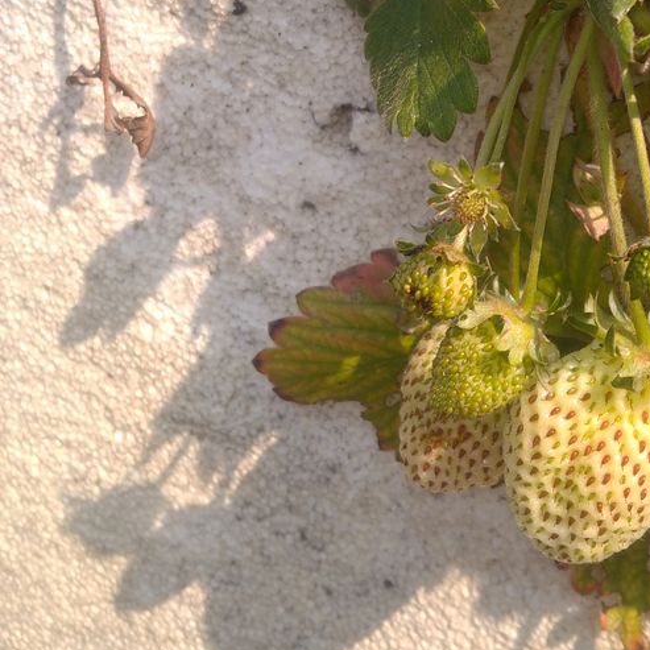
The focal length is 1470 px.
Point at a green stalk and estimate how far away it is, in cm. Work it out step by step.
Position in the image: (551, 162)
Edges: (525, 307), (588, 20)
Size in pixels = sqrt((588 - 525)^2 + (307 - 20)^2) = 294 px
True size ≈ 5.3 cm
Distance from the camera = focal length * true size / size in pixels = 1470 * 5.3 / 294 = 26.5 cm
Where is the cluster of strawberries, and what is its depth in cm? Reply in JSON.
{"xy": [553, 404], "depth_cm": 25.2}
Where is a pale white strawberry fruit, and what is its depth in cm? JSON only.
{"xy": [604, 451], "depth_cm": 25.0}
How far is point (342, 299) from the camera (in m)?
0.318
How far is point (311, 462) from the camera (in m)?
0.352
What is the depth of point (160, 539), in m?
0.365
